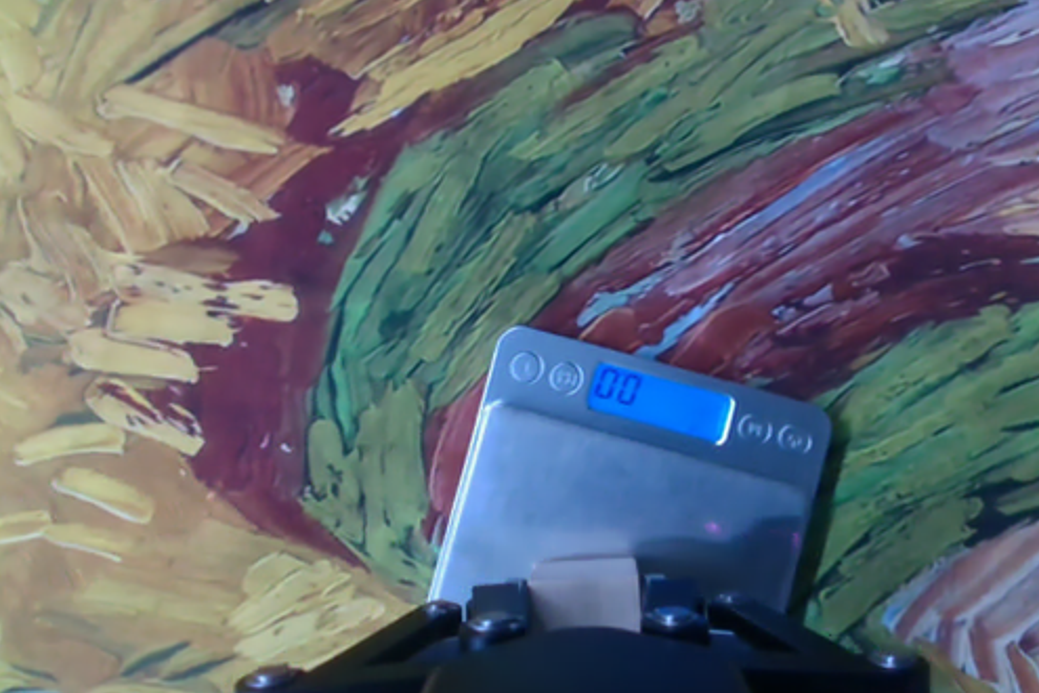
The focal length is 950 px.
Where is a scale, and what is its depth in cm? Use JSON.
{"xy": [647, 460], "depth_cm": 28.5}
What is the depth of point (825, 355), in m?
0.297
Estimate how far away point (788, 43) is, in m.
0.298
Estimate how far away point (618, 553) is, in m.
0.284
